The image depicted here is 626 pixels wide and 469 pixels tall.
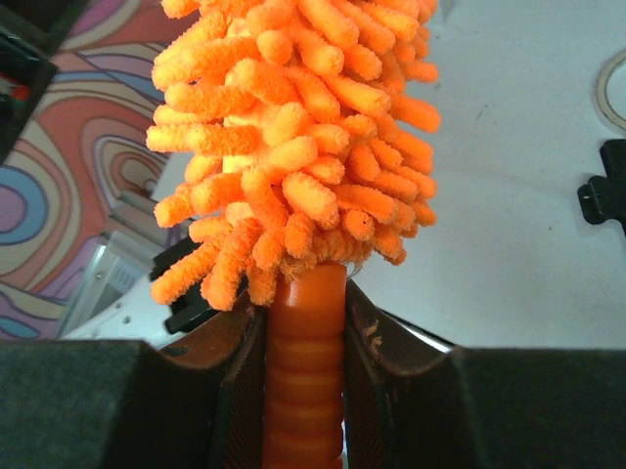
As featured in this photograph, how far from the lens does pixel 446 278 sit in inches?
13.97

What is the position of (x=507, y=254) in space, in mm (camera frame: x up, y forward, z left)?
(-14, 339, -171)

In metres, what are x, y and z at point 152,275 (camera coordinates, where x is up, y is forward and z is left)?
(-0.029, 0.305, 0.126)

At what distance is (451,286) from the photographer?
1.153ft

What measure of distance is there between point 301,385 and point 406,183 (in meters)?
0.07

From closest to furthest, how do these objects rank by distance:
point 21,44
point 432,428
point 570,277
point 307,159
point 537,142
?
point 432,428 → point 307,159 → point 21,44 → point 570,277 → point 537,142

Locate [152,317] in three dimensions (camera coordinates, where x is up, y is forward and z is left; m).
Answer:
(-0.060, 0.295, 0.122)

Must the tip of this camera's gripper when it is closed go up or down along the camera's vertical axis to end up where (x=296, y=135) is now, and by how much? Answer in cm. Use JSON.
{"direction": "up", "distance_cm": 4.4}

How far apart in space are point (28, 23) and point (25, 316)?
0.50m

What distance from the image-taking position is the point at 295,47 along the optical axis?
103 mm

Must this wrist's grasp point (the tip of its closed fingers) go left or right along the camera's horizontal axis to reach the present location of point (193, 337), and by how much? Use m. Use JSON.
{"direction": "left", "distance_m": 0.025}

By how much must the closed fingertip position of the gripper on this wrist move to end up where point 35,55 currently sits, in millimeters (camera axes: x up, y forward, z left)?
(96, 14, 116)

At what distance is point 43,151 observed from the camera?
47.5 centimetres

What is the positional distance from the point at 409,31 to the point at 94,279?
1.860 ft

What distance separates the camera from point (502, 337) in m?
0.32

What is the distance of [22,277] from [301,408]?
551mm

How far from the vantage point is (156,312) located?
0.970 feet

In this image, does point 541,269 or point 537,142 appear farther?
point 537,142

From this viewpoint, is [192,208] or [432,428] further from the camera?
[192,208]

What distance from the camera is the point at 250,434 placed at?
0.09 meters

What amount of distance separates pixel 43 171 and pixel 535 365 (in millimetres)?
581

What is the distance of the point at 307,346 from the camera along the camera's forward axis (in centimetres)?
10.6

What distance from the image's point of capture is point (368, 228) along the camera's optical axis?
0.11 m

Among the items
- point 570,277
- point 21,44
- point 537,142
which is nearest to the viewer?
point 21,44

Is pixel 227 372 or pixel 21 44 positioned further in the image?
pixel 21 44

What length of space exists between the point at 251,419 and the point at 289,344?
2.5cm

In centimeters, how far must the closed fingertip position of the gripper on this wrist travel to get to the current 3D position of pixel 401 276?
24.0
